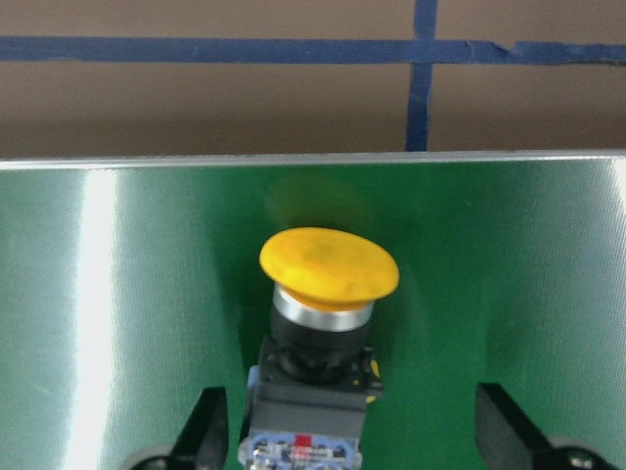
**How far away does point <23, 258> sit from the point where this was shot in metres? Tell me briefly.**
About 0.14 m from the camera.

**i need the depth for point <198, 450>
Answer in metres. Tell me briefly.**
About 0.11 m.

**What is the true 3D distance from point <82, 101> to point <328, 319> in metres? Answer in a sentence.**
They're about 0.15 m apart.

